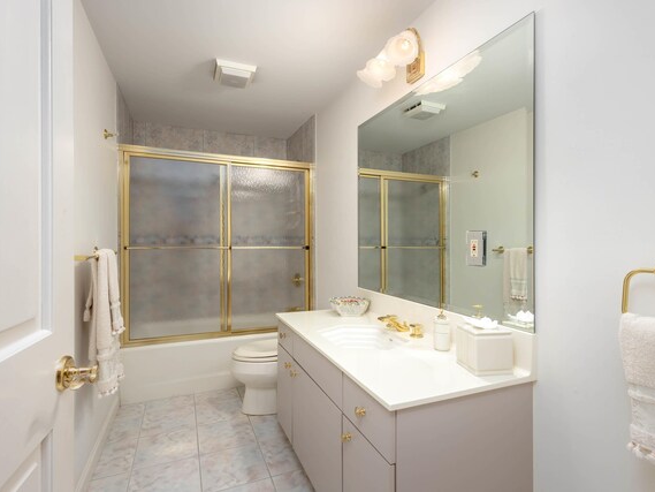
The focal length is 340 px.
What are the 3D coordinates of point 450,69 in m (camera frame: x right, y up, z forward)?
(0.54, 0.77, 1.49)

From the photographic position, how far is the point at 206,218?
2.83m

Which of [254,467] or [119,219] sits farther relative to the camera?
[119,219]

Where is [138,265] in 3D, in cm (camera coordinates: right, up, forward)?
(-146, -15, 262)

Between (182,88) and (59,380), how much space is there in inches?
91.5

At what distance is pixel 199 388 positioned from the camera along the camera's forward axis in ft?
8.76

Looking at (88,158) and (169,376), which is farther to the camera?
(169,376)

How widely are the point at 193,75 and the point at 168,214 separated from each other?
107cm

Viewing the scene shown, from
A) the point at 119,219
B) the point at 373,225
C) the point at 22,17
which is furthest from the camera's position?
the point at 119,219

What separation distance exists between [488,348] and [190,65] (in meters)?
2.27

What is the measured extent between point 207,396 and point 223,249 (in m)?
1.16

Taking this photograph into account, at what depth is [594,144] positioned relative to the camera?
0.98m

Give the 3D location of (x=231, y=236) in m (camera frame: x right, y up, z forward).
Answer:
(-0.82, 0.08, 2.91)

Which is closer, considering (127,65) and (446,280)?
(446,280)

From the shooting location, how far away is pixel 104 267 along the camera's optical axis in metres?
1.61

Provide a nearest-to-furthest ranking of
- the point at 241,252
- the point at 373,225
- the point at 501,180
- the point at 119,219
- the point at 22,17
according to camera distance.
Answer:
the point at 22,17 → the point at 501,180 → the point at 373,225 → the point at 119,219 → the point at 241,252

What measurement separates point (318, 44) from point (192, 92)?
1137 millimetres

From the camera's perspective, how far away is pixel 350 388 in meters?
1.19

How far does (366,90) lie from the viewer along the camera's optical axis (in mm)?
2142

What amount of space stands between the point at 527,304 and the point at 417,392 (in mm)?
515

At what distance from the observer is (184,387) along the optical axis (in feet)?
8.61

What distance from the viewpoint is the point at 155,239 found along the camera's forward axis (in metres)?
2.67

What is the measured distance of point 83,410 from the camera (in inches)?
63.6
